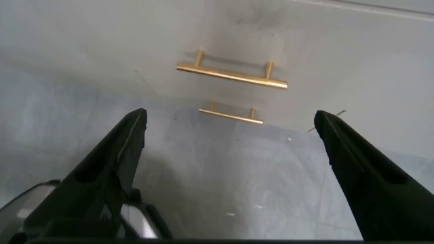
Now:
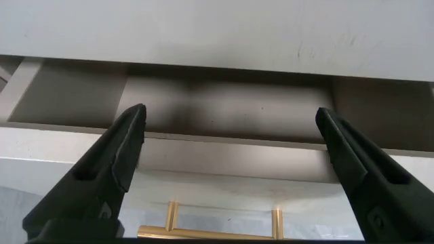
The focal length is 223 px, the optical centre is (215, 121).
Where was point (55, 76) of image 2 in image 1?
out of view
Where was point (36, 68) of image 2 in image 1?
out of view
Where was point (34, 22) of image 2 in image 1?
out of view
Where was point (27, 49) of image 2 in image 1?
out of view
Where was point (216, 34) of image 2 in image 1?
out of view
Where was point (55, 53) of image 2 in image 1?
out of view
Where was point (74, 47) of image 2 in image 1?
out of view
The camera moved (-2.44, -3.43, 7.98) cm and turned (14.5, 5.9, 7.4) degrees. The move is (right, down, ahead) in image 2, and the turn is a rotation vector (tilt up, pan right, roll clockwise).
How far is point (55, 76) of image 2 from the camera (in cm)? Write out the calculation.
In image 1: out of view, so can't triangulate
Estimated depth ≈ 19.4 cm
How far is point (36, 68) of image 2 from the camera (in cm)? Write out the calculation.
In image 1: out of view, so can't triangulate
Estimated depth ≈ 17.6 cm
